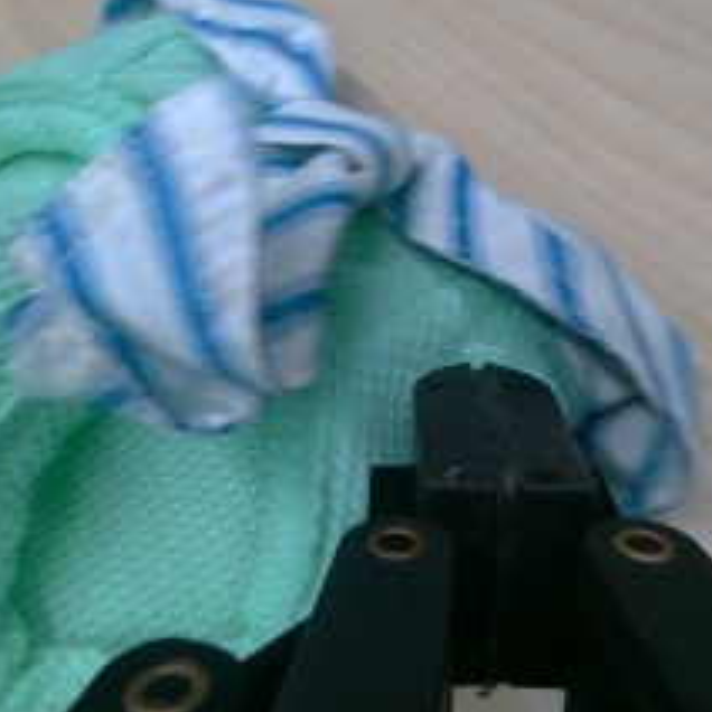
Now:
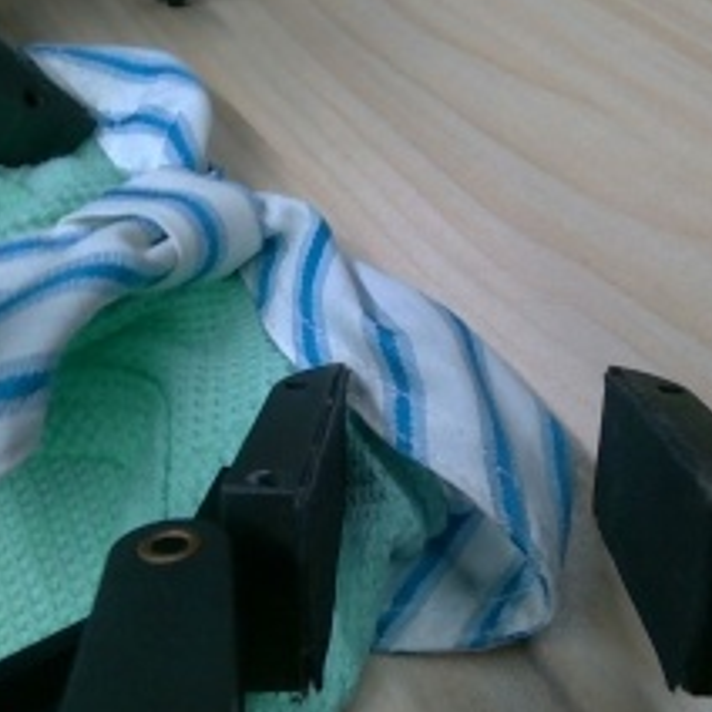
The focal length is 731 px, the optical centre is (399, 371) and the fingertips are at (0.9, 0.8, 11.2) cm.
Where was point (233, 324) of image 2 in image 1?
[369, 247]
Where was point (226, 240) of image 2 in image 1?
[395, 170]
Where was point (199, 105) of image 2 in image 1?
[323, 39]
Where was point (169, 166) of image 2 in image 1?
[316, 96]
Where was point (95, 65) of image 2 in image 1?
out of view
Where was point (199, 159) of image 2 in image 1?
[334, 91]
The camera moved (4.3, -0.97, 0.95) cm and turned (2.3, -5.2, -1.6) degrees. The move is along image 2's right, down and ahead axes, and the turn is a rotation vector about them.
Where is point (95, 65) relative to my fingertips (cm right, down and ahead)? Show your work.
Match in image 1: out of view, so can't triangulate
Depth by eye ~ 14.6 cm
Right of the camera = (x - centre x) * depth / focal length = (95 - 399) * 14.6 / 731 = -6.1 cm
Down from the camera = (y - centre y) * depth / focal length = (65 - 371) * 14.6 / 731 = -6.1 cm
From the fingertips = (right, down, depth) - fingertips = (-6.1, -6.1, 14.6) - (0.9, 0.8, 11.2) = (-7.0, -6.9, 3.4) cm
Between the fingers? no
